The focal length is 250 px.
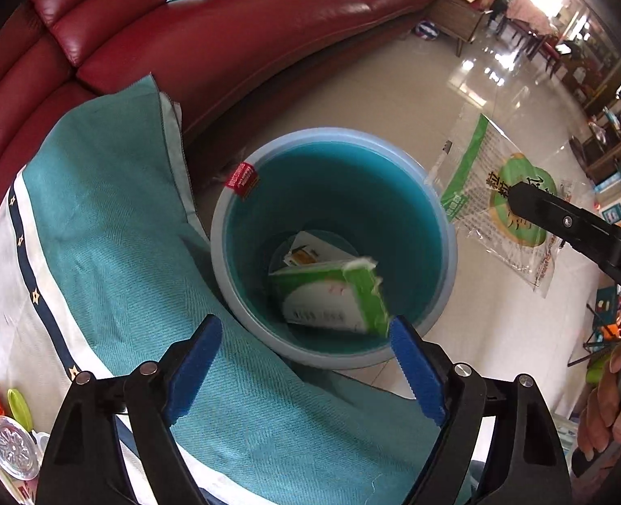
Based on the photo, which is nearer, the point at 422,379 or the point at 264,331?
the point at 422,379

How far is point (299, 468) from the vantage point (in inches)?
4.52

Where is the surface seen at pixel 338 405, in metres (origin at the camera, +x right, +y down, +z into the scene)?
(0.020, 0.103, 0.146)

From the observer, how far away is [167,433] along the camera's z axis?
4.1cm

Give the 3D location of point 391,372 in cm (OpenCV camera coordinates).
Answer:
(21.7, 31.8, 58.5)

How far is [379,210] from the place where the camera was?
333 mm

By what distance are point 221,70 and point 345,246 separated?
391 mm

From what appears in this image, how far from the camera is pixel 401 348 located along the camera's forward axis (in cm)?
9.4

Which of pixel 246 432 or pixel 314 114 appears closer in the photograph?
pixel 246 432

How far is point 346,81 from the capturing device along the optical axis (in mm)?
822

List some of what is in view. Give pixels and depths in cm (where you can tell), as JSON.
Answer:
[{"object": "light blue bin", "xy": [226, 242], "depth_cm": 21.4}, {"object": "smaller carton", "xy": [312, 254], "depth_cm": 41.0}, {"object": "wrapper", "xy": [499, 201]}]

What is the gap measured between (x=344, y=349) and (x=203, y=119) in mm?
398

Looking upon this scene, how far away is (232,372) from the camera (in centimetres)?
12.8

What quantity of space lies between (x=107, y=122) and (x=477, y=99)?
1.509 metres

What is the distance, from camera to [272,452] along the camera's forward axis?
0.117m

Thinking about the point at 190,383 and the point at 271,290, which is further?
the point at 271,290

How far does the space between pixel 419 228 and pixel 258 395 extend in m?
0.238

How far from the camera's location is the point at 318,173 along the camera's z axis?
0.294 metres
